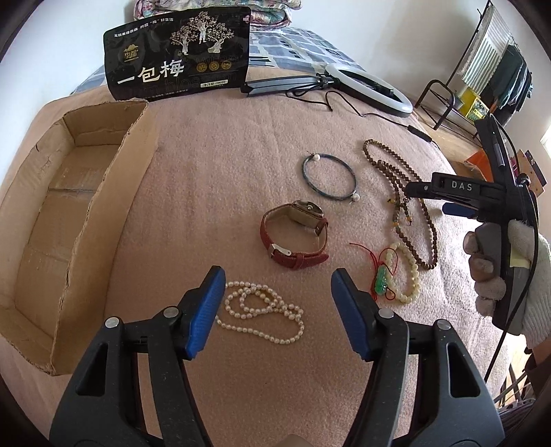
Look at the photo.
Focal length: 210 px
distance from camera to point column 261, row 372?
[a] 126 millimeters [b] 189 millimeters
[a] 126 millimeters
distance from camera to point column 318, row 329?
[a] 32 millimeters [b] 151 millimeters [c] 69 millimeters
[b] 151 millimeters
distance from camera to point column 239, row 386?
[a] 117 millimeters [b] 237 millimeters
[a] 117 millimeters
